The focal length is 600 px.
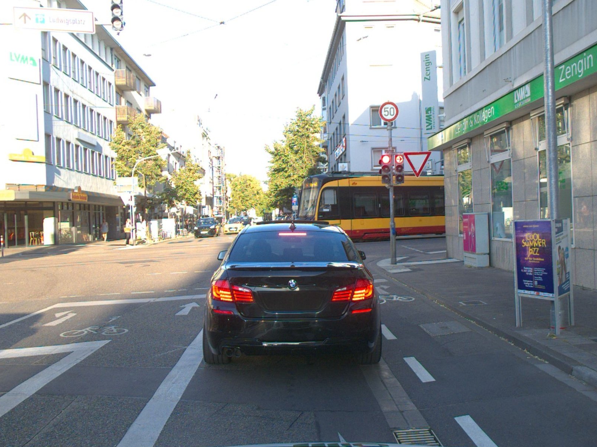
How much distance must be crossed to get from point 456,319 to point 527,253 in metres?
1.60

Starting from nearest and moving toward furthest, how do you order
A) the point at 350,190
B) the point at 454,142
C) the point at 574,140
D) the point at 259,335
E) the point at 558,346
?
the point at 259,335, the point at 558,346, the point at 574,140, the point at 454,142, the point at 350,190

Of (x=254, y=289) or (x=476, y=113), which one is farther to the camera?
(x=476, y=113)

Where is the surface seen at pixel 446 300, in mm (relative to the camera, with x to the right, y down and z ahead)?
(2458, 1213, 9941)

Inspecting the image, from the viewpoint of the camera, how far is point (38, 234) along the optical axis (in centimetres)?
3976

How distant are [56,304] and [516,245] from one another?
8.24 m

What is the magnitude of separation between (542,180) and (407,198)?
2026cm

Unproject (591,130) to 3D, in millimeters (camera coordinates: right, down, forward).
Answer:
(4937, -1496, 10037)

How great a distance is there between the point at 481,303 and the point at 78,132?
3876cm

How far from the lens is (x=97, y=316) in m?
9.78

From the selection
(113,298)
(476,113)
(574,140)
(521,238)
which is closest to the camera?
(521,238)

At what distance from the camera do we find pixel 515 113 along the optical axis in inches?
494

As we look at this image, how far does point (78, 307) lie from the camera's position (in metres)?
10.8

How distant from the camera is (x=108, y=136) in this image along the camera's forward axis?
50.7 meters

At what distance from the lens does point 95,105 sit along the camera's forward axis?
156 feet

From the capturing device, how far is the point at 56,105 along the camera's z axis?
3965cm

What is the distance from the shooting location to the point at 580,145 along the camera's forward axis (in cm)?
1044

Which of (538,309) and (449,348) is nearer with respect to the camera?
(449,348)

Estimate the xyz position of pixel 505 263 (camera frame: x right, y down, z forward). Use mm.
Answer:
(4884, 896, 14114)

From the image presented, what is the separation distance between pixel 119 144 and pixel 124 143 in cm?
860

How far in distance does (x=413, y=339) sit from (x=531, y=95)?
615cm

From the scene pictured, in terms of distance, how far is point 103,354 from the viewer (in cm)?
695

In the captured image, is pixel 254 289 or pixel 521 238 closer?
pixel 254 289
